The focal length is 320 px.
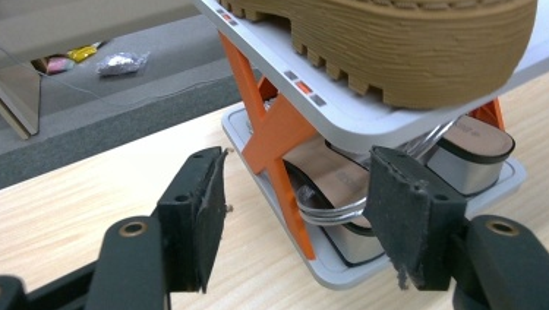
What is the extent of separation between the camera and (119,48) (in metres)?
2.04

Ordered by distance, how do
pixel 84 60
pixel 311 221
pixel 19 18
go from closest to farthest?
1. pixel 311 221
2. pixel 19 18
3. pixel 84 60

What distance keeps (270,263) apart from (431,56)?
0.22 metres

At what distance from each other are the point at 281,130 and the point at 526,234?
0.16 metres

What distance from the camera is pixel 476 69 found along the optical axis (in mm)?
127

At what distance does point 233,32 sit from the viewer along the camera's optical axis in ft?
0.73

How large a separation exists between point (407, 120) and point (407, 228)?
2.90 inches

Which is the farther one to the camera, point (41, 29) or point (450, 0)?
point (41, 29)

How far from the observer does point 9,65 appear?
1271 mm

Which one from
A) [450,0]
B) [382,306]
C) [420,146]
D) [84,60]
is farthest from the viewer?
[84,60]

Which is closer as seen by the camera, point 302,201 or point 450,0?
point 450,0

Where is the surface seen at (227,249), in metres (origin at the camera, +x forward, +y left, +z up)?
(0.293, 0.043, -0.087)

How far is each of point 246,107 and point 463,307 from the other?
21.8 centimetres

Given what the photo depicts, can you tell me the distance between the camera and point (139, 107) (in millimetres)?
1567

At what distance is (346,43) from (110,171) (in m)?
0.33

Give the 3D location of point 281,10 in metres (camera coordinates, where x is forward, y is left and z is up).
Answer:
(0.187, -0.004, 0.086)

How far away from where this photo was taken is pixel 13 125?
1407 millimetres

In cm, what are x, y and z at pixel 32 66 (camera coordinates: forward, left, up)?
(179.5, 140.0, 51.3)

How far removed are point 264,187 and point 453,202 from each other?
26.0 cm

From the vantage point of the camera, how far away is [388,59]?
0.13 metres

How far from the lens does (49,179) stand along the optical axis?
0.37 m

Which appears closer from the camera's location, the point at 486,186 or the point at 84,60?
the point at 486,186

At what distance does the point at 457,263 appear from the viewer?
71mm
